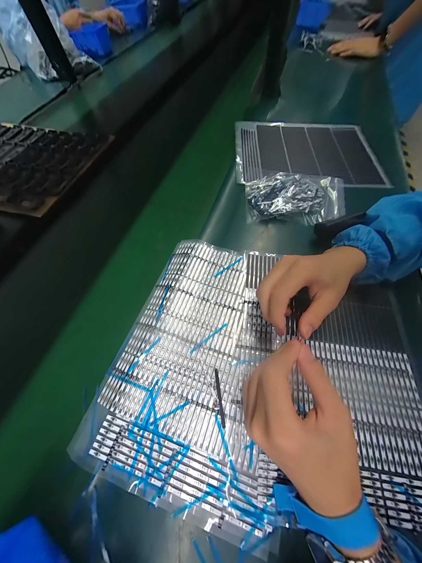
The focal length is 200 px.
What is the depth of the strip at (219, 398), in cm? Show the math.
Edges: (215, 368), (224, 428)
Real size ~ 7.2 cm
Size in the image = sqrt((224 - 215)**2 + (428 - 368)**2) = 61 px
Depth = focal length * real size / size in the image = 200 * 7.2 / 61 = 23.6 cm
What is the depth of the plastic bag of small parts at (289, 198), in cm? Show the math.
Edges: (245, 195), (344, 200)
Real size ~ 18.9 cm
Size in the image = sqrt((344 - 245)**2 + (200 - 195)**2) = 99 px
Depth = focal length * real size / size in the image = 200 * 18.9 / 99 = 38.2 cm
